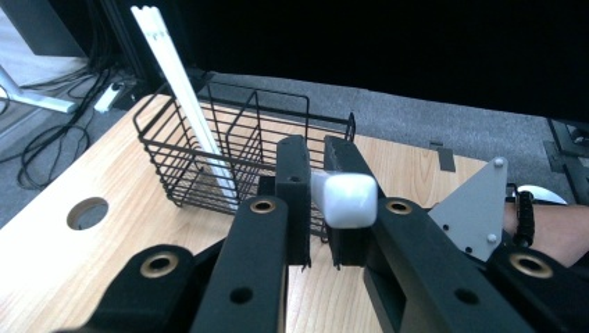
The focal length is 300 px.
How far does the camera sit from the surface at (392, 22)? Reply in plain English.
I'd say 101 cm.
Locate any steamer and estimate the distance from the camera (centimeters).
I can't tell, because I don't see any steamer.
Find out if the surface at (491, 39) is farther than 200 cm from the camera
no
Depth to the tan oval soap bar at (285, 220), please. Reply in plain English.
I can't spot any tan oval soap bar.
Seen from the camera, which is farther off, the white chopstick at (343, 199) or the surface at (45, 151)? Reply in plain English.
Looks like the surface at (45, 151).
